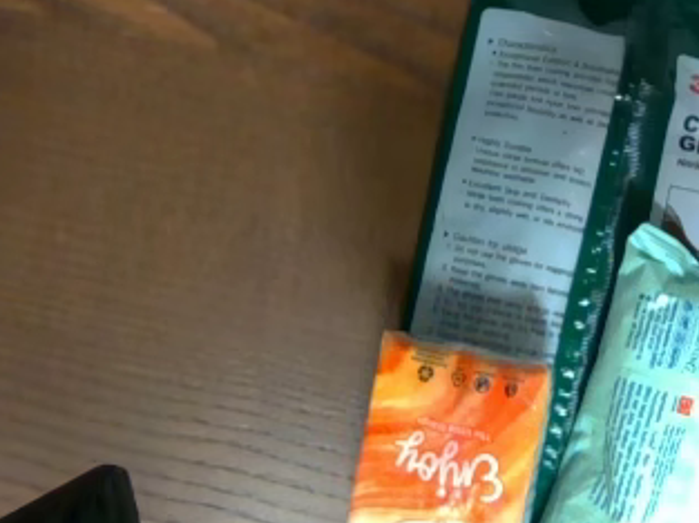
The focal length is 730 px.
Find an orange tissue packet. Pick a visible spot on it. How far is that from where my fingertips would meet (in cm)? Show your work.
Where the fingertips would meet: pixel (452, 511), depth ≈ 9.5 cm
Orange tissue packet: pixel (445, 472), depth ≈ 20.3 cm
Forward = object depth - fingertip depth = 20.3 - 9.5 = 10.8 cm
Right of the fingertips ≈ -0.3 cm
Down from the fingertips ≈ 2.8 cm
Straight-line distance = √(forward² + right² + down²) = √(10.8² + (-0.3)² + 2.8²) = 11.2 cm
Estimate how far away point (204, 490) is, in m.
0.243
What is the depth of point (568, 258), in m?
0.240
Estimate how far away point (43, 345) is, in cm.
24.3
